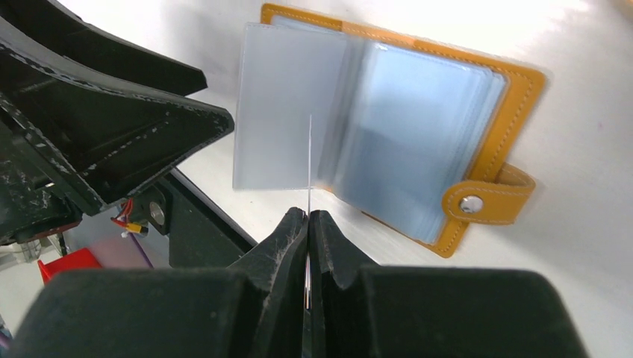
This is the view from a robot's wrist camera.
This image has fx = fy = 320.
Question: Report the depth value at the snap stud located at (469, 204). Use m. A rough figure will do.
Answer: 0.14

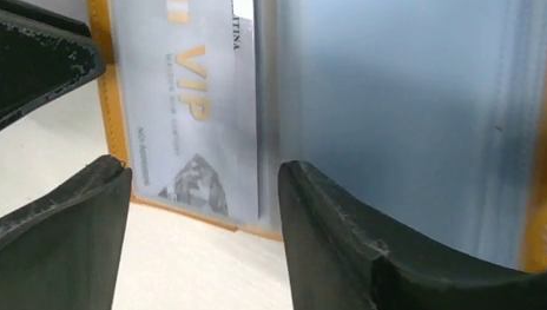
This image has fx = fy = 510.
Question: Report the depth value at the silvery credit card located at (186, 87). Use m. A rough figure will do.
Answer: 0.17

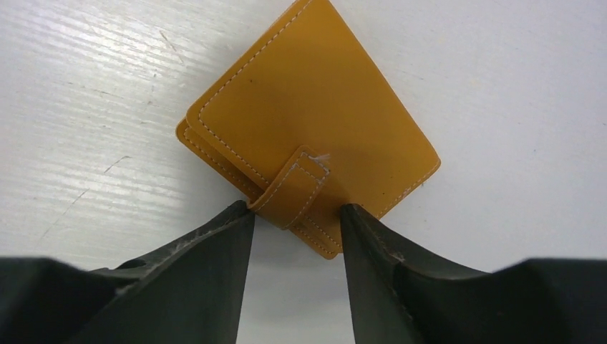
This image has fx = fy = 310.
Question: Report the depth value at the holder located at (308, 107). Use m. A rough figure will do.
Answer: 0.12

